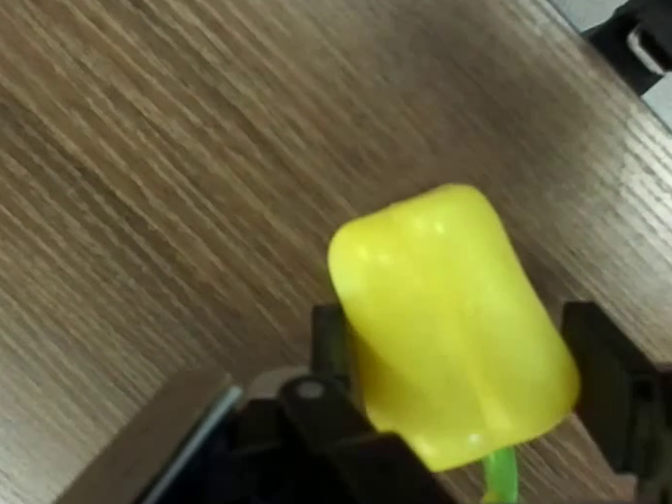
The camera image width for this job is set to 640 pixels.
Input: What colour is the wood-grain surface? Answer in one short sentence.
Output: The wood-grain surface is brown.
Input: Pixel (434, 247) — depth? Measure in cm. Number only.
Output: 15.2
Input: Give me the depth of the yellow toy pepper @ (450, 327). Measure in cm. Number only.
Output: 15.0
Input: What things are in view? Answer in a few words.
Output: Yellow toy pepper, black gripper, wood-grain surface
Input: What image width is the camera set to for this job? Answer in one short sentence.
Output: The image width is set to 640 pixels.
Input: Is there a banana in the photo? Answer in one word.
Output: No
